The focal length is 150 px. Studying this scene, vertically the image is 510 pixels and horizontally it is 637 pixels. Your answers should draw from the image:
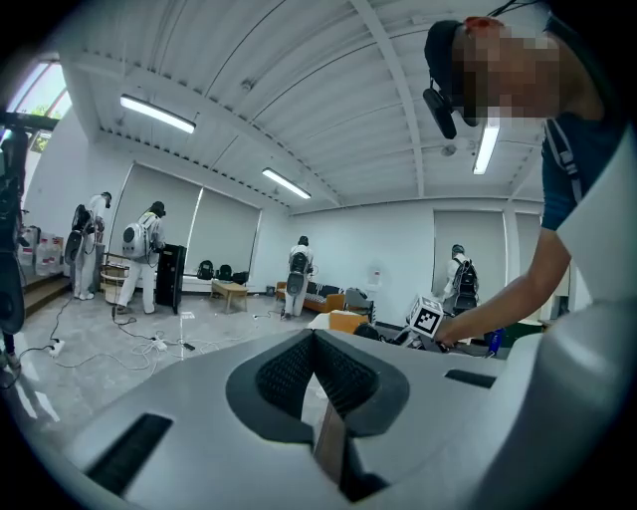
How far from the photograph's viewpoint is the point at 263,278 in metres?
4.628

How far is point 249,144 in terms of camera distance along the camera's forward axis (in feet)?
7.038

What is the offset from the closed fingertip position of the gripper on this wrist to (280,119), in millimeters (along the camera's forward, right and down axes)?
(1503, -527, -1948)

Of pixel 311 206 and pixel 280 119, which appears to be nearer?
pixel 280 119

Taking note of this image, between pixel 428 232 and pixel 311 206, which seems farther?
pixel 311 206

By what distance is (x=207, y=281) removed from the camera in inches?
126.35

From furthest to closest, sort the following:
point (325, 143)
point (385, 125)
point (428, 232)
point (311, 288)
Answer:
point (311, 288) → point (428, 232) → point (325, 143) → point (385, 125)

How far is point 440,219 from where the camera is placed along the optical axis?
8.815 feet

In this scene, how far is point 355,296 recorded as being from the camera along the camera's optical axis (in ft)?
8.174

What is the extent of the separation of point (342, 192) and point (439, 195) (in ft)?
7.269

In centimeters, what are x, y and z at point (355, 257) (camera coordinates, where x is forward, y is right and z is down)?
(366.3, 95.0, 4.6)

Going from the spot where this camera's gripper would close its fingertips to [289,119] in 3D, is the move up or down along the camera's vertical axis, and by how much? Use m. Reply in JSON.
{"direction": "up", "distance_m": 1.930}

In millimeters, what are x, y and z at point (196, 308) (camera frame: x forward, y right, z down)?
(2275, -2273, 990)

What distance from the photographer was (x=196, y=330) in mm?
1578

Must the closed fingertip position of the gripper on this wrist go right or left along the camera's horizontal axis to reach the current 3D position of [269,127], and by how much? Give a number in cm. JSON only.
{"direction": "left", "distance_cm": 72.4}

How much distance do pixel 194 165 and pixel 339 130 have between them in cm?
334.1

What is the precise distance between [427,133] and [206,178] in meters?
4.511

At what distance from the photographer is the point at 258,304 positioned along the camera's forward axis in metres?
3.500

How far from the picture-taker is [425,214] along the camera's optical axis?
9.368 feet

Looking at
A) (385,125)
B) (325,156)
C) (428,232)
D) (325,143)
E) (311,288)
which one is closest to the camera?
(385,125)

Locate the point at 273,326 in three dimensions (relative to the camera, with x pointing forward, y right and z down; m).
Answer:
(2.349, -0.755, 1.200)

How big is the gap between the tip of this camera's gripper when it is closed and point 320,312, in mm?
3392

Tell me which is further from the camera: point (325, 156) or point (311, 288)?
point (311, 288)

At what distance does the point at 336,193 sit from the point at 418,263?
100.30 inches

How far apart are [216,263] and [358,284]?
12.311ft

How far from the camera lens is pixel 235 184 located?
140.16 inches

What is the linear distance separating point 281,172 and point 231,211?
6.200 feet
